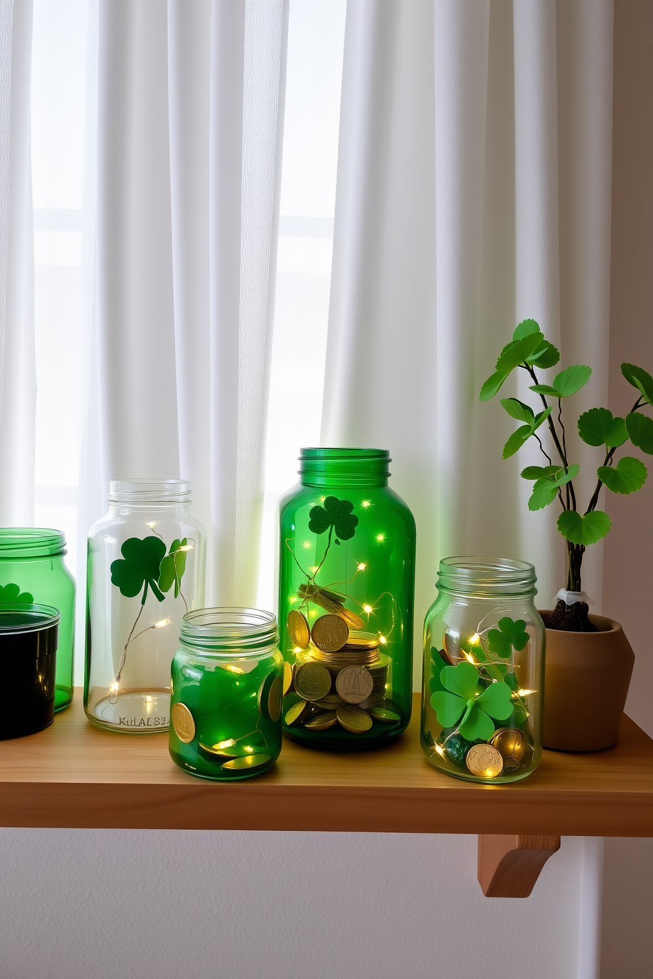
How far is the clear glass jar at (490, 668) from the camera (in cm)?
66.2
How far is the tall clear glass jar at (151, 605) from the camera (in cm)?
76.6
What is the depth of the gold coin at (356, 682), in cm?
68.8
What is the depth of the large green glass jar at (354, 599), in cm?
73.6
